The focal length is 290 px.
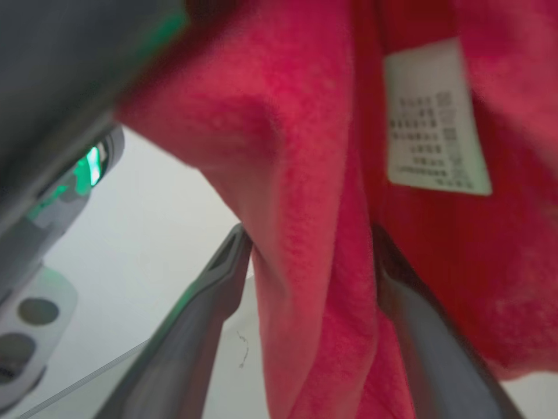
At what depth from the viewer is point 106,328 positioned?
631 mm

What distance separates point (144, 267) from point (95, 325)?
0.513ft

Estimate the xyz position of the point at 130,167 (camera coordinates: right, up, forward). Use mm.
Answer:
(-268, 75, 530)

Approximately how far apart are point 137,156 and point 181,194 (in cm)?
11.0

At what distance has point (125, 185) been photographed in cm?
53.6

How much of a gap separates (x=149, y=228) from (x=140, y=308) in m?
0.20

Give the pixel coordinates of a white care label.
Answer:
[433,121]

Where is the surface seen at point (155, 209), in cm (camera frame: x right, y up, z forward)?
(-24.5, 0.1, 58.3)

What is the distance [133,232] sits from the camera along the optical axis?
0.58 m

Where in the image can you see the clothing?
(310,302)

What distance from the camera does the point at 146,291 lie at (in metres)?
0.65

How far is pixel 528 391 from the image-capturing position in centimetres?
46.5

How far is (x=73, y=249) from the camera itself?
1.755 ft

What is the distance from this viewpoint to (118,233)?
0.56 metres

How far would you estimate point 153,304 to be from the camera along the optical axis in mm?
668
